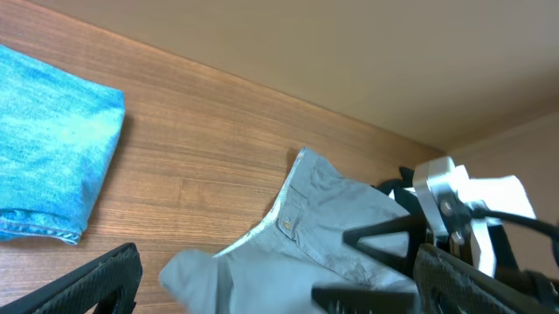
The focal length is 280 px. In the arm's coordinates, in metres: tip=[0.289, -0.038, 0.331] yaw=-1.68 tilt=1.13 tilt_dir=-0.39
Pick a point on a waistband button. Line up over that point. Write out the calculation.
Waistband button: at (286, 224)
Spot straight below the gripper: below the image
Error right in the image ≈ 0.213 m
Error up in the image ≈ 0.166 m
Image right, in the arm's axes = (cos(yaw), sin(yaw)) = (cos(-1.68), sin(-1.68)) = (-0.109, -0.994)
Image up, in the arm's axes = (-sin(yaw), cos(yaw)) = (0.994, -0.109)
Move = error right × image right + error up × image up = 0.213 × (-0.109, -0.994) + 0.166 × (0.994, -0.109) = (0.142, -0.230) m
Goal = tip + move = (0.289, -0.038) + (0.142, -0.230) = (0.431, -0.268) m
Distance to move = √(0.142² + (-0.230)²) = 0.270 m
Lined up before the move (within 0.02 m)? 0.270 ≥ 0.02, so no
